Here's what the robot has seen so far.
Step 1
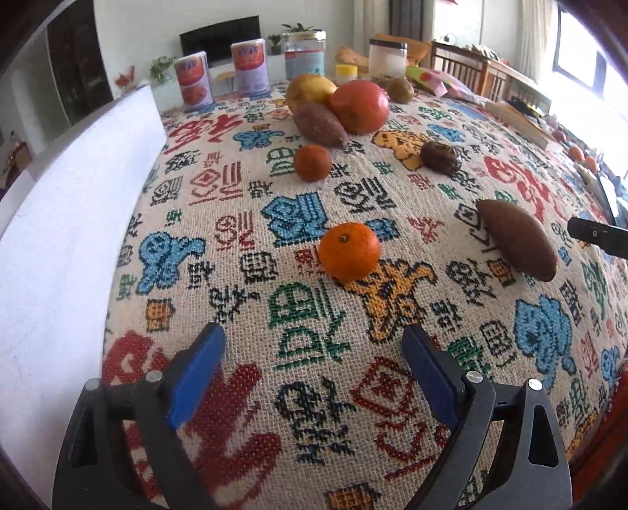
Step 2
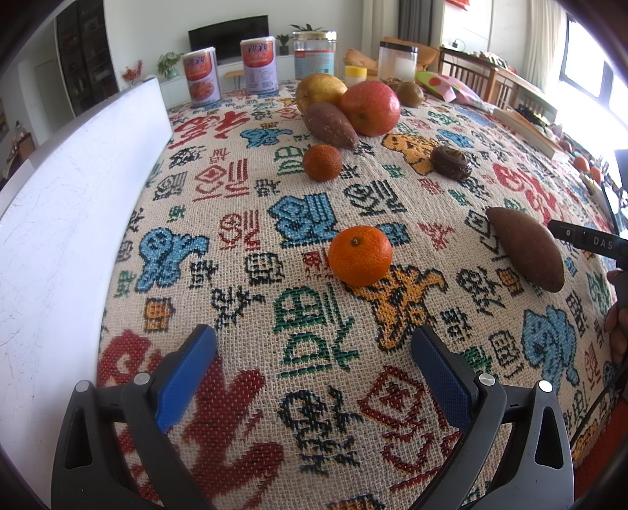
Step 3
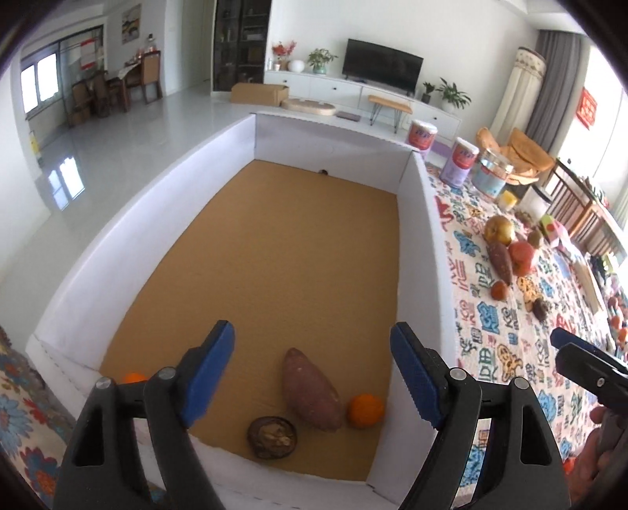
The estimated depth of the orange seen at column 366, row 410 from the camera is 17.5 cm.
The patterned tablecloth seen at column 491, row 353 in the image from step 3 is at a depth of 24.1 cm.
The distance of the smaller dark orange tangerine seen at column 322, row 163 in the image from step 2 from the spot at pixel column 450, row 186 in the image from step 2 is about 12.0 cm.
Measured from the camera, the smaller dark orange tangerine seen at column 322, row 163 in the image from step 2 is 17.1 cm away.
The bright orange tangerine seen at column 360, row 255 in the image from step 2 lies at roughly 11.5 cm from the camera.
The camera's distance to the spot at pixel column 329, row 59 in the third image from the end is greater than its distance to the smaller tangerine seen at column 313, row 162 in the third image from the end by 184.8 cm.
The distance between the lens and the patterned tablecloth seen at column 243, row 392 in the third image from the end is 10.1 cm.
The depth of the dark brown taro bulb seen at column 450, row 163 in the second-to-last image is 18.5 cm.
